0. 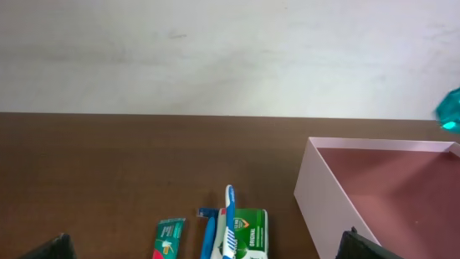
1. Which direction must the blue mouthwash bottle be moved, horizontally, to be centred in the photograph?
Left
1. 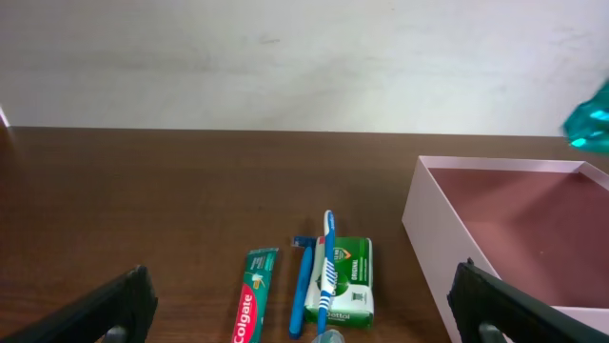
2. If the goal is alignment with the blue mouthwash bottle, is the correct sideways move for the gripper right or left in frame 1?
Right
